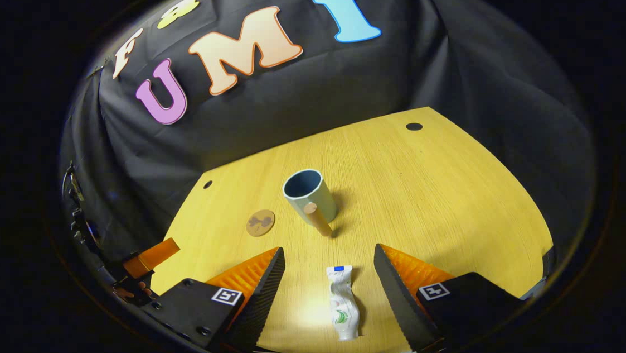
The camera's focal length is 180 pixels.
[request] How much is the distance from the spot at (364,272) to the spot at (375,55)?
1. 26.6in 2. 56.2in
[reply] 1
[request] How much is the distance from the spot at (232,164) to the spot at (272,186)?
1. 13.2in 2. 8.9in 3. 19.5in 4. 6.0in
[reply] 1
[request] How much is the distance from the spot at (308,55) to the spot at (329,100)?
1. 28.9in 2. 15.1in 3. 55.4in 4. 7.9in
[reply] 4
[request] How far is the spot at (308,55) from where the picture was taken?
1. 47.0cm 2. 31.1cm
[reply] 1
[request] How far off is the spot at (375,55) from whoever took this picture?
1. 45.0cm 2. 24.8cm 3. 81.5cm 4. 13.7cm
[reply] 1
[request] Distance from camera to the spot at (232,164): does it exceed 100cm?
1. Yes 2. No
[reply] 2
